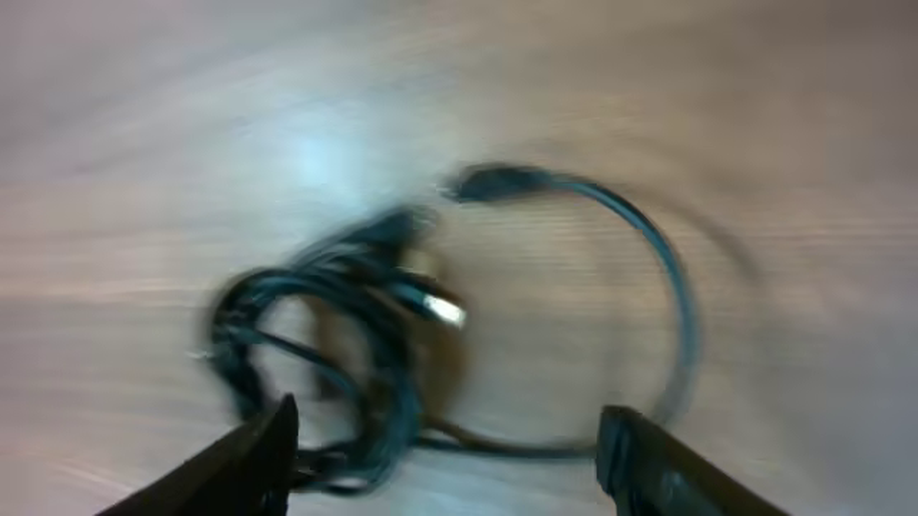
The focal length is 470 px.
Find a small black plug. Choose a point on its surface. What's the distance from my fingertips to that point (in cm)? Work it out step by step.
Where the fingertips would meet: pixel (453, 427), depth ≈ 9.5 cm
Small black plug: pixel (492, 181), depth ≈ 21.2 cm
Ahead = object depth - fingertip depth = 21.2 - 9.5 = 11.7 cm
Right of the fingertips ≈ 1.8 cm
Down from the fingertips ≈ -6.9 cm
Distance = √(ahead² + right² + down²) = √(11.7² + 1.8² + (-6.9)²) = 13.7 cm
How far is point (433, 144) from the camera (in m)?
0.224
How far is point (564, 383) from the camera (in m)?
0.202
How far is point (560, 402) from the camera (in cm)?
20.4
